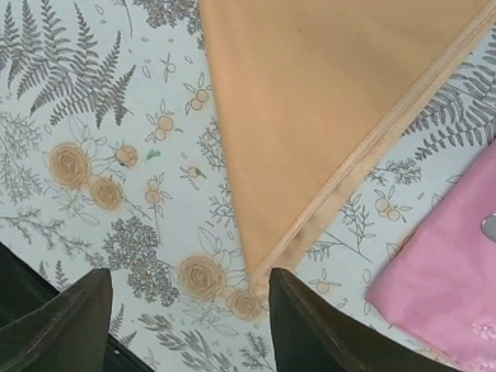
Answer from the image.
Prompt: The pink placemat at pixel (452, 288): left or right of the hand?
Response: Right.

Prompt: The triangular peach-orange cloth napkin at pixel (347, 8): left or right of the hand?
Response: Right.

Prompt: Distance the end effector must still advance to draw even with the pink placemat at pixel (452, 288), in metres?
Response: 0.098 m.

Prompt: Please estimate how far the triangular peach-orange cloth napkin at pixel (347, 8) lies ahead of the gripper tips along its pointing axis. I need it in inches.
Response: 8.9 in.

